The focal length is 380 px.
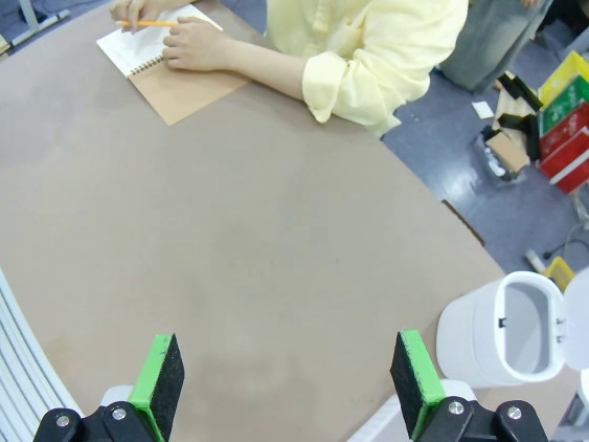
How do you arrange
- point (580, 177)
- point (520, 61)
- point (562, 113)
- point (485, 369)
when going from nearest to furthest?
point (485, 369) → point (580, 177) → point (562, 113) → point (520, 61)

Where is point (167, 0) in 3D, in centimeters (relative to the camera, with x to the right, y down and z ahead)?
(-24.7, -43.4, 63.3)

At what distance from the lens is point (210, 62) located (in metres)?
0.582

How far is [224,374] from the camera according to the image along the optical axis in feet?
1.406

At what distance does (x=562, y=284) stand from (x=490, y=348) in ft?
4.981

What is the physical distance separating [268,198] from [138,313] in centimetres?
23.6

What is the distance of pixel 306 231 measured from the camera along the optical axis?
52.4 centimetres

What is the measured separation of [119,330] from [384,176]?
1.453ft

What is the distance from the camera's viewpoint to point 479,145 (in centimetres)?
187.9

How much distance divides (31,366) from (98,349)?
0.221 meters

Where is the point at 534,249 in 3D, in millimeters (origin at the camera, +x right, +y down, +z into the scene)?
(1240, 138, 1698)

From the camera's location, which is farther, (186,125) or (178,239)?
(186,125)

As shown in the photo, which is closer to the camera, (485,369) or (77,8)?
(485,369)

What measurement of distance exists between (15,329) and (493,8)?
2.172 meters

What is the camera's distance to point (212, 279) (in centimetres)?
47.5

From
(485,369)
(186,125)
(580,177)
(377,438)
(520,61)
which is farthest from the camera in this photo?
(520,61)

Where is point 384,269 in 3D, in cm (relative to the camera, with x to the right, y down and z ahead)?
(12.6, 6.8, 52.0)

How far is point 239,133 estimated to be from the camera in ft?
1.880

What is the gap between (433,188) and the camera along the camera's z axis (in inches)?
67.75

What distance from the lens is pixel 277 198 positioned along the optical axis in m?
0.538

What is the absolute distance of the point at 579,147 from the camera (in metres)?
1.637

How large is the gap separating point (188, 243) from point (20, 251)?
253mm

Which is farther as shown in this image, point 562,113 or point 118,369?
point 562,113
